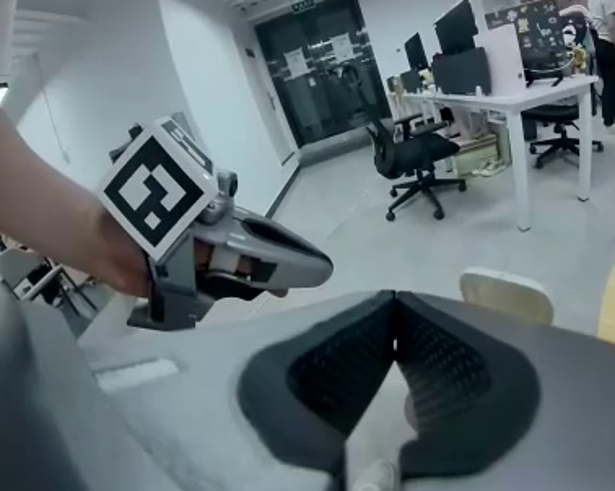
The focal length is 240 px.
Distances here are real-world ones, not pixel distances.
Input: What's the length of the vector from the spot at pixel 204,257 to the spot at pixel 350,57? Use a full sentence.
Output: distance from the spot at pixel 204,257 to the spot at pixel 350,57 is roughly 4.50 m
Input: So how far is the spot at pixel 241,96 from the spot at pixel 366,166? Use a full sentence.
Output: The segment joining the spot at pixel 241,96 and the spot at pixel 366,166 has a length of 1.82 m.
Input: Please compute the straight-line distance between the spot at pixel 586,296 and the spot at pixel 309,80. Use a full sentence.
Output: The actual distance between the spot at pixel 586,296 and the spot at pixel 309,80 is close to 4.56 m.
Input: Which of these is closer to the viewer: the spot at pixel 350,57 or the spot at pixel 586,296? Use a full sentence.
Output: In the depth comparison of the spot at pixel 350,57 and the spot at pixel 586,296, the closer one is the spot at pixel 586,296.
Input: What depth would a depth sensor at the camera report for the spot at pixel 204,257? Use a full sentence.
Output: The distance between the lens and the spot at pixel 204,257 is 0.20 m.
